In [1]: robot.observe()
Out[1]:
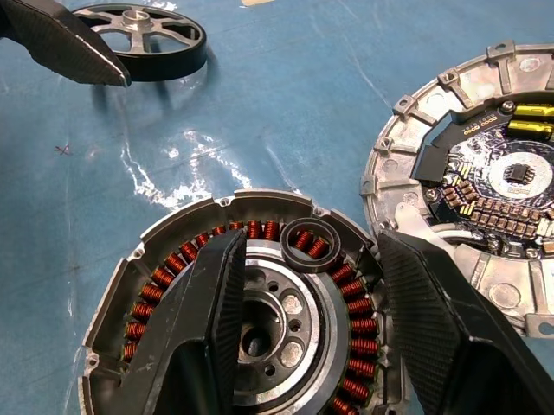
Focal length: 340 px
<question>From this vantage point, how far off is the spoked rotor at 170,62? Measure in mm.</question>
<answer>~184 mm</answer>
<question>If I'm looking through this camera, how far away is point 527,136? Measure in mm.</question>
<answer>~107 mm</answer>
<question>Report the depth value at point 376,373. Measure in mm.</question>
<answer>~99 mm</answer>
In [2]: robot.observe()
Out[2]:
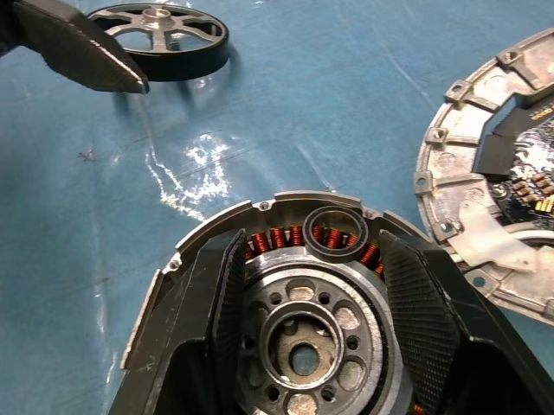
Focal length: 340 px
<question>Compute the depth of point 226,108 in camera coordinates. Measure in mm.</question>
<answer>~193 mm</answer>
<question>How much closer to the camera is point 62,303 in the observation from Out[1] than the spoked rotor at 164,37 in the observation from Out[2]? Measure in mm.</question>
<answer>39 mm</answer>
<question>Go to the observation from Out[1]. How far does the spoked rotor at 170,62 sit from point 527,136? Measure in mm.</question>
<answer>~168 mm</answer>
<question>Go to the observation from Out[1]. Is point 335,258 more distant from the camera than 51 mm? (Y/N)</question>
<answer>Y</answer>
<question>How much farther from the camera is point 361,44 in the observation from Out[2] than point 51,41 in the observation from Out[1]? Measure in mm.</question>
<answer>97 mm</answer>
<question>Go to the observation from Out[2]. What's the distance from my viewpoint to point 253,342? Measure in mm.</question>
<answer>~101 mm</answer>
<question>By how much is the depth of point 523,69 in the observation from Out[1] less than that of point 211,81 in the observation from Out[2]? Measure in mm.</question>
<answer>94 mm</answer>
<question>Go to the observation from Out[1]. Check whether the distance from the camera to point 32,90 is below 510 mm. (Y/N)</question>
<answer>Y</answer>
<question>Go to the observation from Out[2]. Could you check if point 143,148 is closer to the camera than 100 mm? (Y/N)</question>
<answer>N</answer>
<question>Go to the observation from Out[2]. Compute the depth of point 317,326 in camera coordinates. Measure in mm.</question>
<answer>~103 mm</answer>
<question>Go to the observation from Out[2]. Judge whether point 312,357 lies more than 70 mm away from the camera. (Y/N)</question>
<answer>Y</answer>
